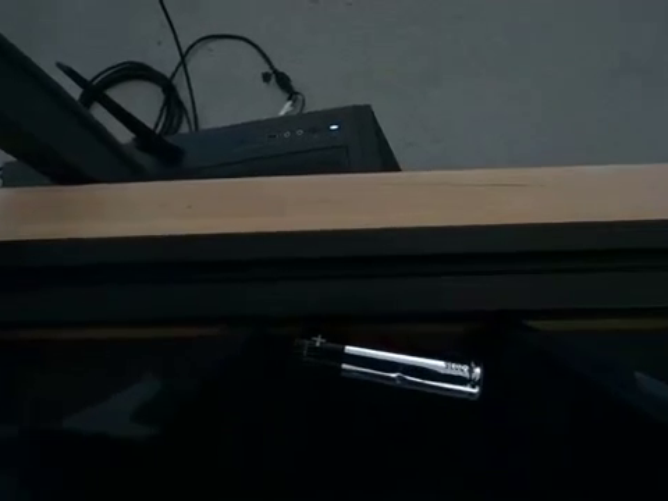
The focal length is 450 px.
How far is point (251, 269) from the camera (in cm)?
10.7
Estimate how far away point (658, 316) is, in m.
0.100
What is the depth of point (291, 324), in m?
0.107
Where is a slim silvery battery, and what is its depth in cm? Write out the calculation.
Position in the image: (394, 369)
Edges: (298, 352), (482, 383)
Apparent span = √((482 − 298)² + (383 − 352)²) = 187 px
Actual span ≈ 4.4 cm
Distance from the camera = focal length × actual span / apparent span = 450 × 4.4 / 187 = 10.6 cm
